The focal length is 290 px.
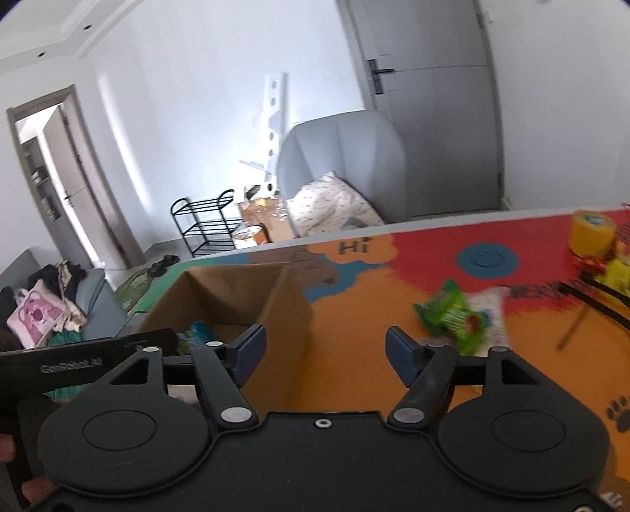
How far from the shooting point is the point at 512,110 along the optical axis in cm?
126.5

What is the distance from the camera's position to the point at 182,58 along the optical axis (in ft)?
5.341

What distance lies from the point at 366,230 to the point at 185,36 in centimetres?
217.0

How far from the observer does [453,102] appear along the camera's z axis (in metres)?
1.524

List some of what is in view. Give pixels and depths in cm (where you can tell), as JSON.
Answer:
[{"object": "green packet", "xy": [453, 315], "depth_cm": 27.0}, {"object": "yellow tape roll", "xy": [592, 232]}]

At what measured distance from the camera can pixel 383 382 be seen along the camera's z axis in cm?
27.5

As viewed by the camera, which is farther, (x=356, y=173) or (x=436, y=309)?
(x=356, y=173)

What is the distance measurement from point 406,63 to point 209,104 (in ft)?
4.558

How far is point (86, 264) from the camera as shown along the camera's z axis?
2.859 metres

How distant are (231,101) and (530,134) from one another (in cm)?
188.5

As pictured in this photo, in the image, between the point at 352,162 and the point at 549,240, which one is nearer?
the point at 549,240

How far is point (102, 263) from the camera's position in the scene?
2.777m

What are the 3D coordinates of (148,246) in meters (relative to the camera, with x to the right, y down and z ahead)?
(-1.840, -0.144, 2.712)

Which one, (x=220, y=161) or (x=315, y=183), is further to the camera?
(x=220, y=161)

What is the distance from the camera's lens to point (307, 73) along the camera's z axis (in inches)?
63.15

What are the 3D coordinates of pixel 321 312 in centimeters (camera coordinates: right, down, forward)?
(-0.2, 6.9, 38.6)

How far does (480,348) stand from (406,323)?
0.336ft

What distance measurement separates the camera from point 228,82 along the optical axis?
170.5 cm
